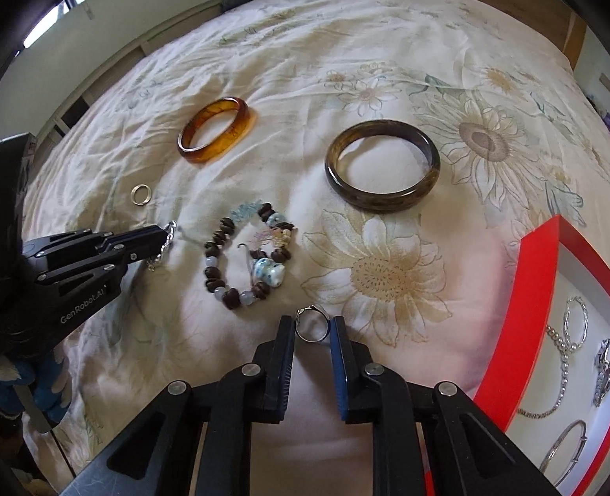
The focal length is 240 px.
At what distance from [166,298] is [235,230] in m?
0.069

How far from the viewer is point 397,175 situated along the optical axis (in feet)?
0.465

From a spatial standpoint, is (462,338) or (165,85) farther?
(165,85)

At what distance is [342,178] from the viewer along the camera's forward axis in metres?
0.151

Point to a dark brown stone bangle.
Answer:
(382, 171)

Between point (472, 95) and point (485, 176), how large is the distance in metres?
0.131

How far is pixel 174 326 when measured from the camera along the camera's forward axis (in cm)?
13.7

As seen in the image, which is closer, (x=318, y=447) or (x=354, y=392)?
(x=354, y=392)

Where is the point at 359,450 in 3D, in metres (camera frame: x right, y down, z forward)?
(0.028, 0.107, 0.093)

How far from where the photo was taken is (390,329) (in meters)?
0.116

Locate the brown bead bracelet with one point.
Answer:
(247, 254)

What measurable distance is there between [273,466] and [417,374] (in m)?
0.100

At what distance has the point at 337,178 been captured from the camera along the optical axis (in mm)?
143

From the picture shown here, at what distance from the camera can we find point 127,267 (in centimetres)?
12.8

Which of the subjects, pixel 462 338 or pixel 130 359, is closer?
pixel 462 338

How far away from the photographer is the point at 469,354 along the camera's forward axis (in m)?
0.103

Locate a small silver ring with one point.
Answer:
(312,326)

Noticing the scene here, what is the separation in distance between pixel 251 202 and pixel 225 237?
30 mm

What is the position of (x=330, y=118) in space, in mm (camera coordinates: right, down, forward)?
(21, -109, 183)

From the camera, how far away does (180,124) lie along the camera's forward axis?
0.205 meters
